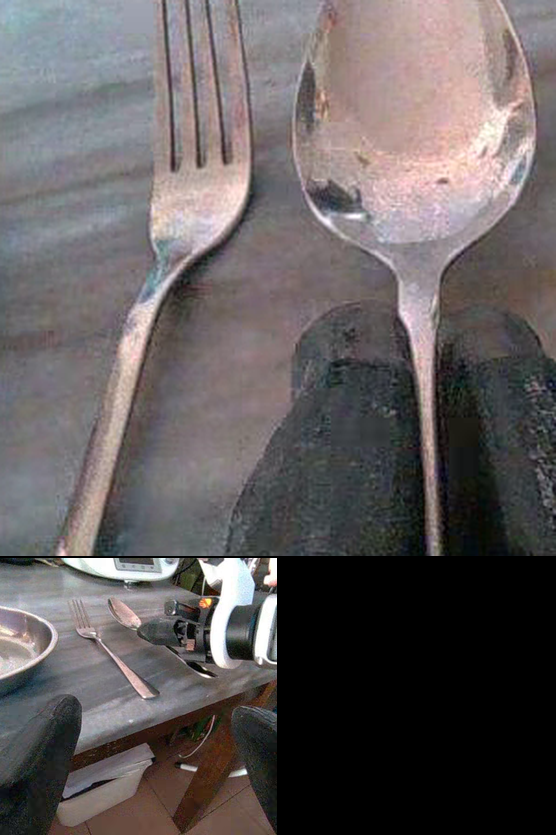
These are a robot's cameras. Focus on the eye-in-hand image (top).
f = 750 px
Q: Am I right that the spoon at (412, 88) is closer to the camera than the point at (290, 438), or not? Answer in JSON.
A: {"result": false}
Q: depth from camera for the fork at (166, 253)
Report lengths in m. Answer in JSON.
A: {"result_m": 0.135}
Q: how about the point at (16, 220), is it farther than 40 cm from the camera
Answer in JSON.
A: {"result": false}
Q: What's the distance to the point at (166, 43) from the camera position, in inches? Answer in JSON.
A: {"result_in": 7.2}
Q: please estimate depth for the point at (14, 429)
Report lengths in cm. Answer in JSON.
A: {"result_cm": 12.3}
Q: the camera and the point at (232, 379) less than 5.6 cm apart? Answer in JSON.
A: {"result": false}
